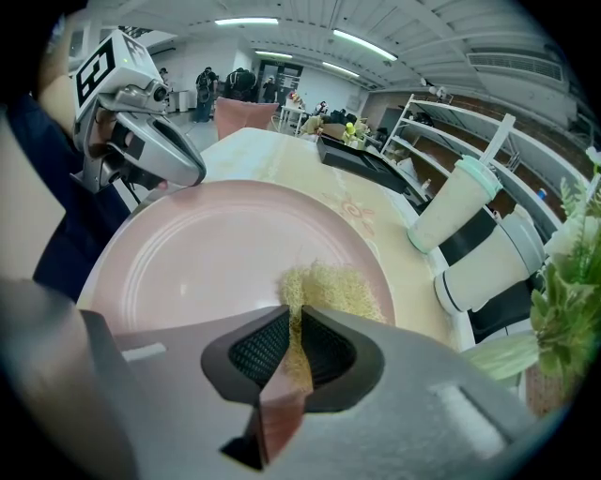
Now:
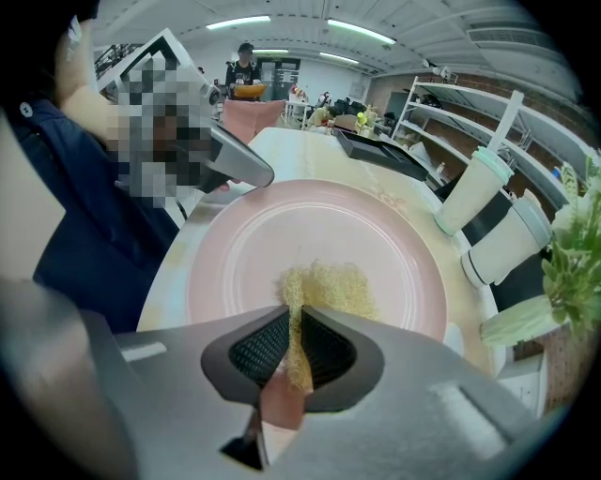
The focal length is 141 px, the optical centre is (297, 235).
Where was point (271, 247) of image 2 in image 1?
[190, 252]
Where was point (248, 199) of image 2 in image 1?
[176, 198]
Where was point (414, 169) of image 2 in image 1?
[393, 180]
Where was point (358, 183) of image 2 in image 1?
[321, 189]
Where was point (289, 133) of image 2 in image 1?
[267, 135]
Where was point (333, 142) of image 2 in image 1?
[311, 148]
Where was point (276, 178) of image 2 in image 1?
[229, 179]
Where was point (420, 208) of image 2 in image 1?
[391, 221]
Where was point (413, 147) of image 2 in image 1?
[401, 163]
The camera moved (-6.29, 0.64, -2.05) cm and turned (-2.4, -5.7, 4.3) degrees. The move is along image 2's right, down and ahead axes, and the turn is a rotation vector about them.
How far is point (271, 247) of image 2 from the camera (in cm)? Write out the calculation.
In image 1: (190, 252)
Lens distortion: too large to triangulate
Depth ≈ 15.0 cm
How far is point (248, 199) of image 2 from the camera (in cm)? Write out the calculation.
In image 1: (176, 198)
Lens distortion: too large to triangulate
Depth ≈ 15.4 cm
